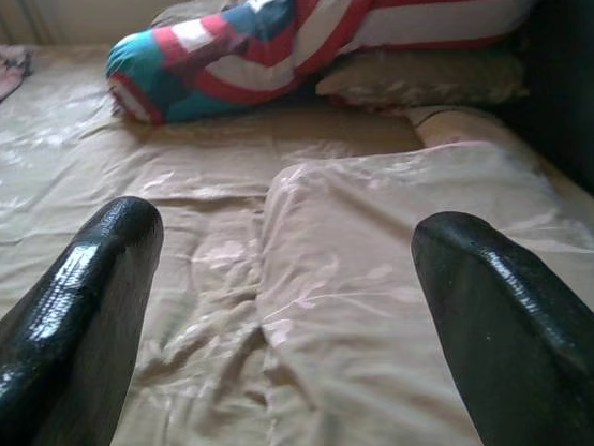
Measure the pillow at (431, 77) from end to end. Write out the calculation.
Physical size ≈ 39.6 cm
Endpoints: (323, 79), (522, 77)
Size in pixels = sqrt((522 - 323)^2 + (79 - 77)^2) = 199 px
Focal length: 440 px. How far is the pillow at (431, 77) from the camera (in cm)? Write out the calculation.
Distance from the camera = focal length * physical size / size in pixels = 440 * 39.6 / 199 = 87.6 cm
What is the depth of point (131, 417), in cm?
44.2
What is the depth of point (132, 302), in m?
0.09
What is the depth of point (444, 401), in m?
0.33
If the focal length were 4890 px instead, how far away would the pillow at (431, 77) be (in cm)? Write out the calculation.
Distance from the camera = focal length * physical size / size in pixels = 4890 * 39.6 / 199 = 973.1 cm
